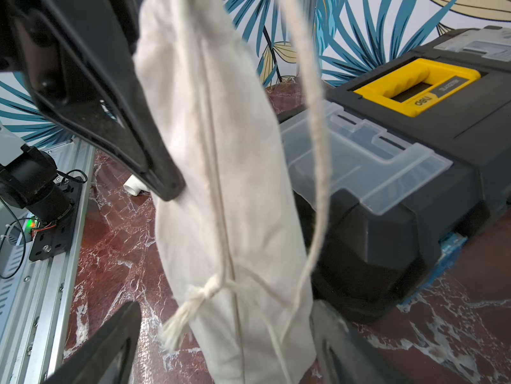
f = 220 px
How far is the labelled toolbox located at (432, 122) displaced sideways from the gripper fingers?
About 7.6 in right, I think.

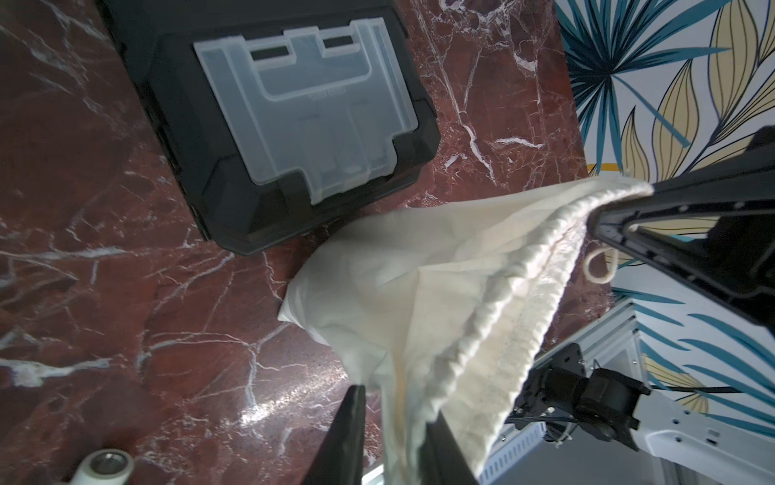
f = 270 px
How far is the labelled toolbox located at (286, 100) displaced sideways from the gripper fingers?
About 2.6 in left, I think.

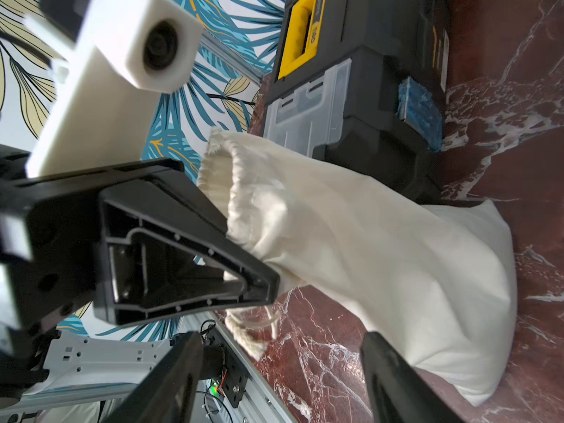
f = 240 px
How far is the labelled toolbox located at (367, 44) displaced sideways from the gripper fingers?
About 3.1 in right, I think.

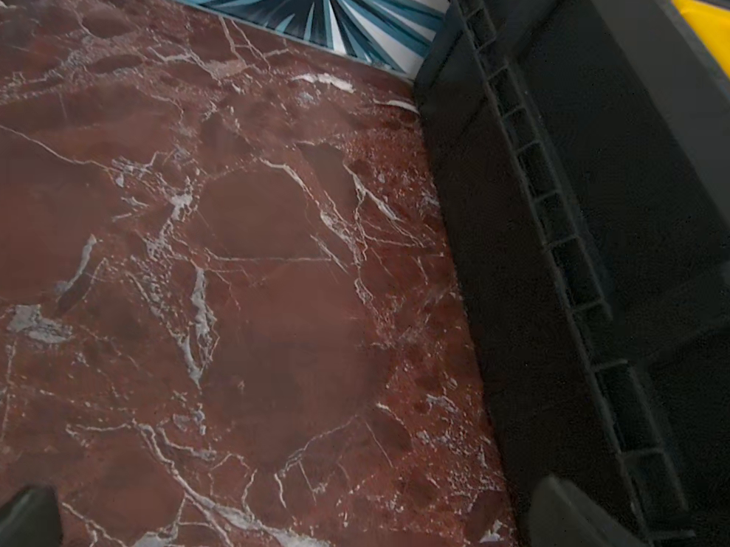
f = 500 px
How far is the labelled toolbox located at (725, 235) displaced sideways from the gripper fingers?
About 6.2 in right, I think.

